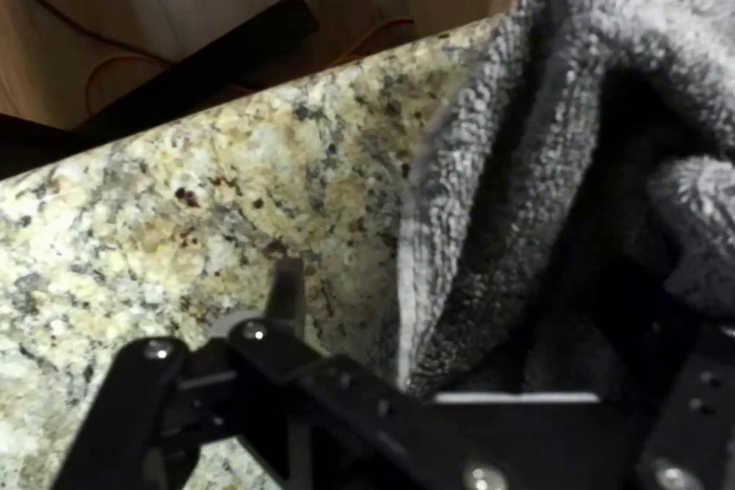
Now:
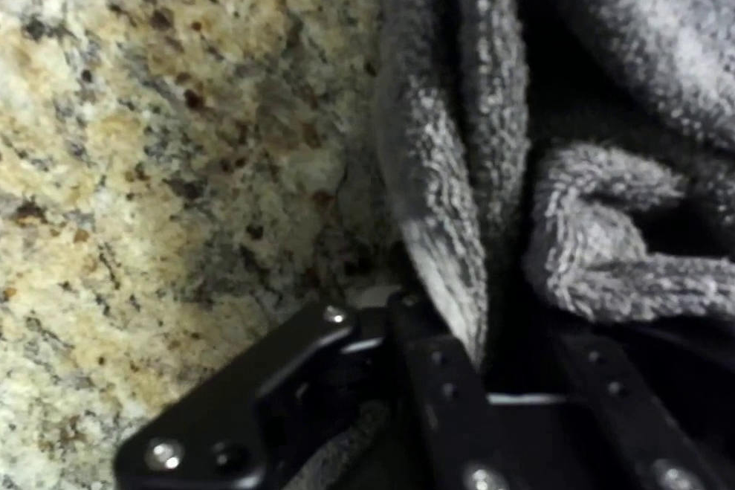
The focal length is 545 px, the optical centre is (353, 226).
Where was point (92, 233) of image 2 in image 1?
[318, 269]
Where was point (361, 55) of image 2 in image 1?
hidden
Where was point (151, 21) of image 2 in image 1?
[384, 110]
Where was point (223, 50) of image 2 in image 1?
hidden
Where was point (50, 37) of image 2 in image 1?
[311, 119]
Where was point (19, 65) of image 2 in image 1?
[287, 137]
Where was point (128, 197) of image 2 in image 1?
[349, 243]
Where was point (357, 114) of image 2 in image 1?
hidden
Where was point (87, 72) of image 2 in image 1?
[332, 145]
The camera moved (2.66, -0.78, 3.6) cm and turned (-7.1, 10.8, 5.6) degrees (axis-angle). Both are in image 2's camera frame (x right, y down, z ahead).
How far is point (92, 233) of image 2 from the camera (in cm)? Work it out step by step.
Match in image 1: (318, 269)
Lens distortion: small
Without the rotation = (318, 269) rotated by (7.1, -10.8, -5.6) degrees = (214, 210)
Disparity in x = 214 - 92 = 122 px
Pixels from centre = 214 - 353 = -139 px
Depth = (focal length · move right - pixels from centre · move ahead) / disparity = (545 · 2.66 - (-139) · 3.6) / 122 = (1449.7 - (-500.4)) / 122 = 1950.1 / 122 = 16.0 cm
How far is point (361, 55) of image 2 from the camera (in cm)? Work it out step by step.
Match in image 1: hidden, so can't triangulate
Estimated depth ≈ 17.1 cm
